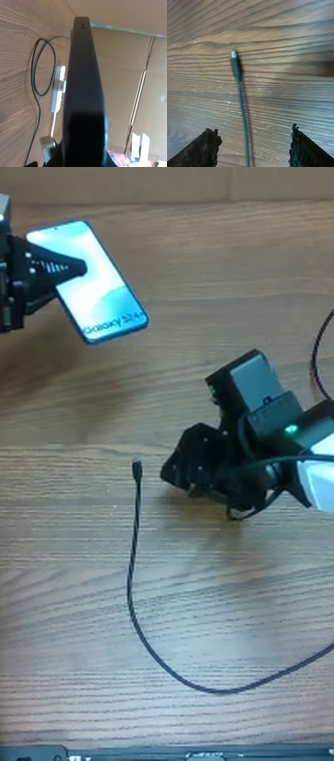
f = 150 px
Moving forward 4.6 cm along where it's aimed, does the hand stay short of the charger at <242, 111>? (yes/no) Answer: Yes.
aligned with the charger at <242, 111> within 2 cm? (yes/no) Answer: No.
